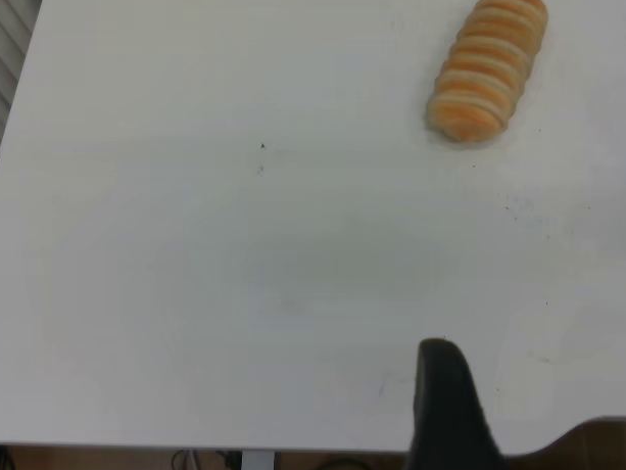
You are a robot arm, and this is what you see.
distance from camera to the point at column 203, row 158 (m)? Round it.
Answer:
The depth is 0.49 metres.
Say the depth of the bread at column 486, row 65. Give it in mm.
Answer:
The bread at column 486, row 65 sits about 448 millimetres away.
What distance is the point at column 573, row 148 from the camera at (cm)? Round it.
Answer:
Roughly 47 centimetres.
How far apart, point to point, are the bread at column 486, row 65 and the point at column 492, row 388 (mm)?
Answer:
About 225 millimetres.
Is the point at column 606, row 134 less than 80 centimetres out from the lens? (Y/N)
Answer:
Y
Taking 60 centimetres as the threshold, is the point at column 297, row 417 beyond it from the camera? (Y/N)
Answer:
N
